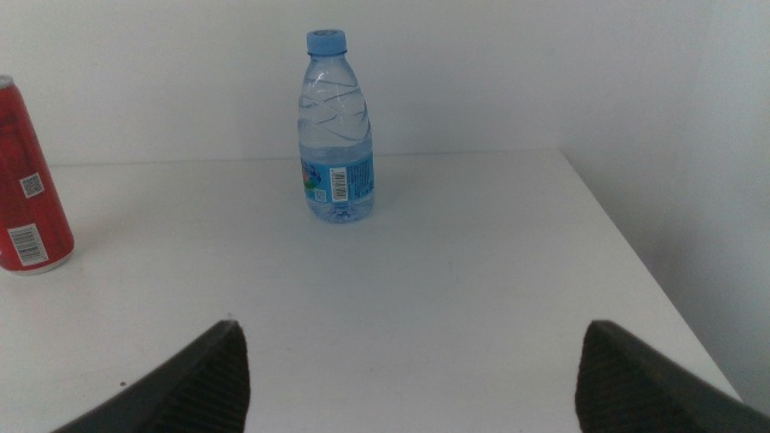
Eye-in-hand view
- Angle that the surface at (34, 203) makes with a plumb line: 8 deg
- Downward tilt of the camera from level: 29 deg
